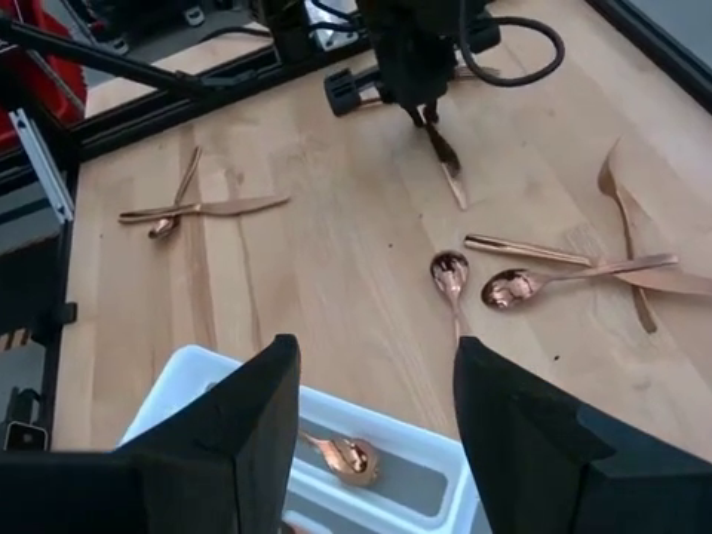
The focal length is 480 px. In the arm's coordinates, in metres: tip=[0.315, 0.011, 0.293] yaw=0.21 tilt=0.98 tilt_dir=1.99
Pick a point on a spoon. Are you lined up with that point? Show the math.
Spoon: at (341, 456)
Going straight down, the gripper lands at: (472, 515)
Gap right in the image ≈ -0.091 m
Gap up in the image ≈ 0.042 m
Image right, in the arm's axes = (cos(yaw), sin(yaw)) = (cos(0.21), sin(0.21)) = (0.978, 0.208)
Image up, in the arm's axes = (-sin(yaw), cos(yaw)) = (-0.208, 0.978)
Move = gap right · image right + gap up · image up = -0.091 · (0.978, 0.208) + 0.042 · (-0.208, 0.978) = (-0.098, 0.022) m
Goal = tip + move = (0.315, 0.011) + (-0.098, 0.022) = (0.217, 0.033) m
Distance to move = √((-0.098)² + 0.022²) = 0.100 m
Lined up (within 0.02 m)? 0.100 ≥ 0.02, so no
